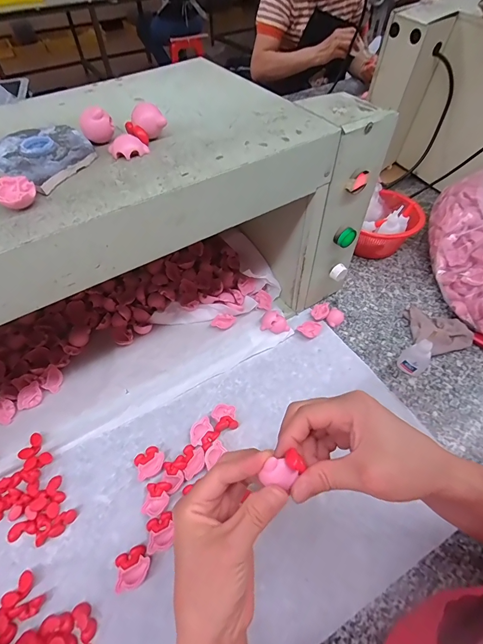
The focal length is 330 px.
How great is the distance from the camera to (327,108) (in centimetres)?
35.6

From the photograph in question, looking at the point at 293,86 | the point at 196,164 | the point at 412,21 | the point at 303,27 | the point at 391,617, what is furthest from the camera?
the point at 293,86

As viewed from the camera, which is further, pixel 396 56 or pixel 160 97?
pixel 396 56

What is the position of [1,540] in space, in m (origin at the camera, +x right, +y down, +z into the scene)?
(-0.269, 0.244, 0.358)

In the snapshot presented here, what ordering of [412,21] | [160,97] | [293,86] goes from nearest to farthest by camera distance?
[160,97] → [412,21] → [293,86]

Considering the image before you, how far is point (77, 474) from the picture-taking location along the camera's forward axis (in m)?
0.401

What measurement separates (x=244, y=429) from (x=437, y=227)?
480 mm

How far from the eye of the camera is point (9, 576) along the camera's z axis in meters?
0.338

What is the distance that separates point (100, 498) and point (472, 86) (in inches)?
36.28

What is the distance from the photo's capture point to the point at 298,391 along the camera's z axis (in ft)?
1.541

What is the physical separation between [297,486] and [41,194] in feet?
0.969

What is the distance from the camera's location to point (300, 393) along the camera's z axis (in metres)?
0.467

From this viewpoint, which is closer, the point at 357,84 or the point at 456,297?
the point at 456,297

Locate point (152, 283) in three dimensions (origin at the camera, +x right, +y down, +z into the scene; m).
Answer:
(-0.144, -0.062, 0.523)

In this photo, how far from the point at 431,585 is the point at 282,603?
153 millimetres

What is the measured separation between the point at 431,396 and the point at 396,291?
0.656 feet

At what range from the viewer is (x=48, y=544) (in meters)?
0.358

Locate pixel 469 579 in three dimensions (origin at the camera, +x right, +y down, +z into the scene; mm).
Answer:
(231, 261, 342)

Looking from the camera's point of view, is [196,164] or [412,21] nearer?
[196,164]

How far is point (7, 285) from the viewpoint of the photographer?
0.239 metres

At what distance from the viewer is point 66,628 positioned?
312 mm

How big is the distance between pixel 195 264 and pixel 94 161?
0.906 feet

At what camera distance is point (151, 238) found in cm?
28.9
